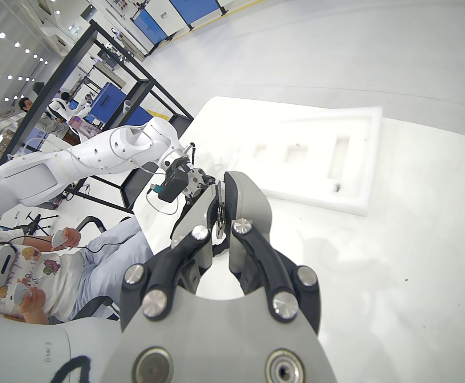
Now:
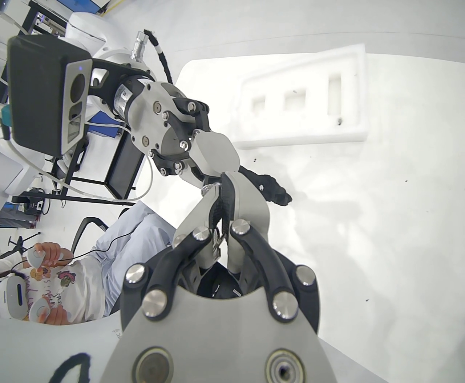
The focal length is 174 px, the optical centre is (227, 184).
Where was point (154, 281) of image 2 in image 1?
on the gripper
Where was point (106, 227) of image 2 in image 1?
[104, 230]
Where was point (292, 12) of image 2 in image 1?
[332, 66]
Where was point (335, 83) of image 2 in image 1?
[343, 144]
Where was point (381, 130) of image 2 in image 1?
[386, 207]
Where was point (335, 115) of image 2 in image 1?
[334, 179]
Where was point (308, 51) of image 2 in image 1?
[341, 104]
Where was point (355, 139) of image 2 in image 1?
[352, 211]
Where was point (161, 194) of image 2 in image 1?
[153, 214]
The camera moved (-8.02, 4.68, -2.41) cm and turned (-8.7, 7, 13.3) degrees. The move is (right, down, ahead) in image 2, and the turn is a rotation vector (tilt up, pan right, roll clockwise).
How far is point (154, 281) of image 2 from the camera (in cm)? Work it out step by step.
Match in image 1: it moves with the camera, so can't triangulate
Estimated depth ~ 6.4 cm
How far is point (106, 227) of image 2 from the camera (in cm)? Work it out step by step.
Match in image 1: (104, 230)
Lens distortion: small
Corrected for the turn = (104, 230) rotated by (8.7, -7, -13.3) degrees = (88, 236)
Shift in x = 88 - 106 = -18 px
Pixels from centre = 88 - 227 = -139 px
Depth = (focal length * move right - pixels from centre * move ahead) / shift = (174 * (-8.02) - (-139) * (-2.41)) / (-18) = (-1395.48 - 334.99) / (-18) = -1730.47 / (-18) = 96.1 cm
